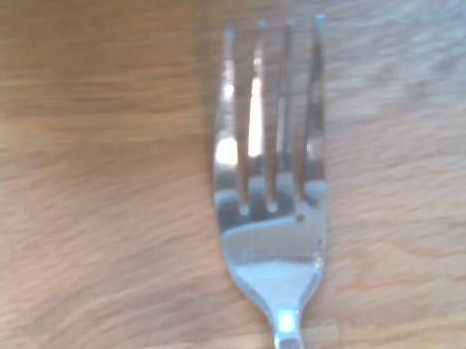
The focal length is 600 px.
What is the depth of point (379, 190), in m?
0.142
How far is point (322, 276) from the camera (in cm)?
14.0
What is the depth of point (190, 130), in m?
0.142
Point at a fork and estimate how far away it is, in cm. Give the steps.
Position in the image: (272, 236)
Endpoints: (222, 248), (324, 247)
Apparent size = sqrt((324 - 222)^2 + (248 - 247)^2) = 102 px
Real size ≈ 2.3 cm
Depth = focal length * real size / apparent size = 600 * 2.3 / 102 = 13.5 cm
